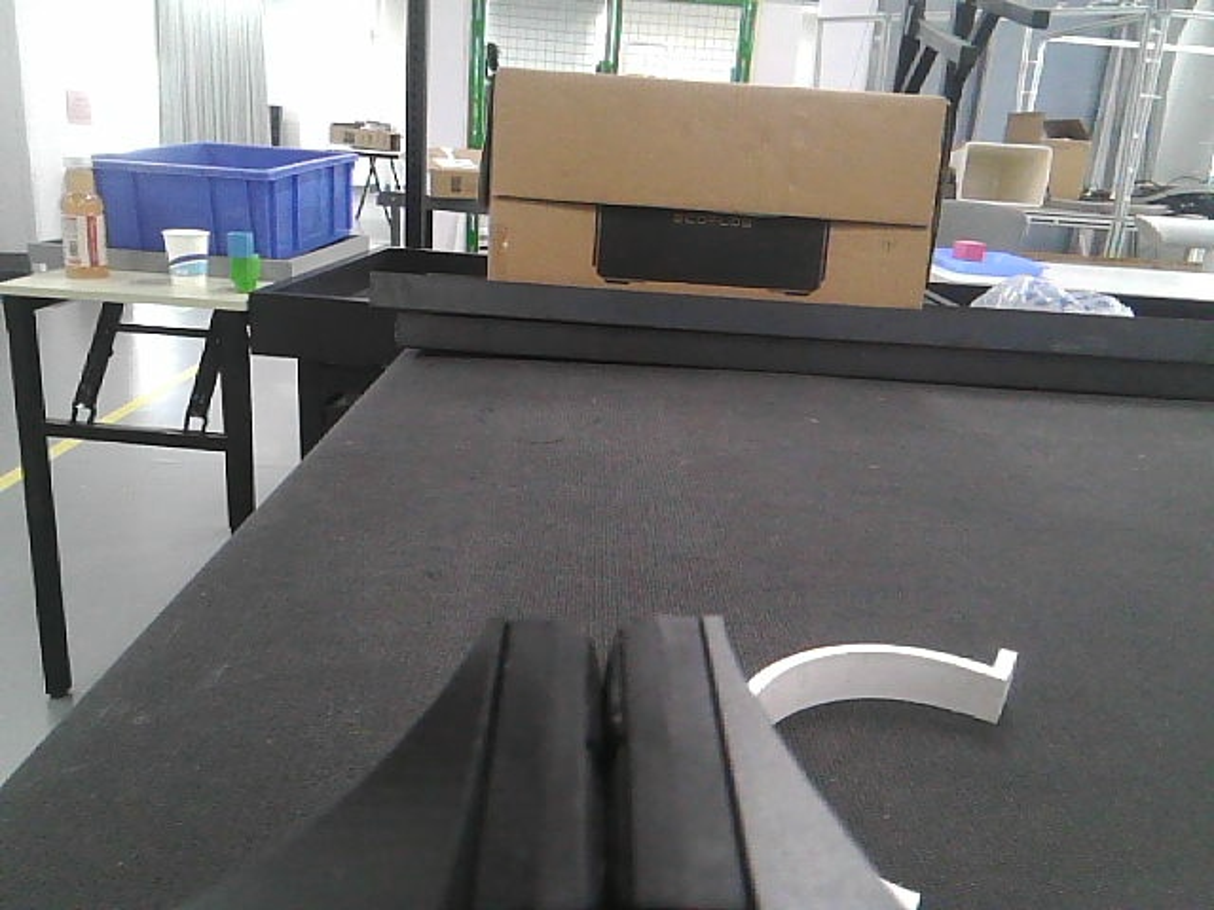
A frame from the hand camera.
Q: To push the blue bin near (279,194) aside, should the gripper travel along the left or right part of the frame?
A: left
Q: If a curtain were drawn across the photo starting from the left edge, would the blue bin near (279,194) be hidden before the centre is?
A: yes
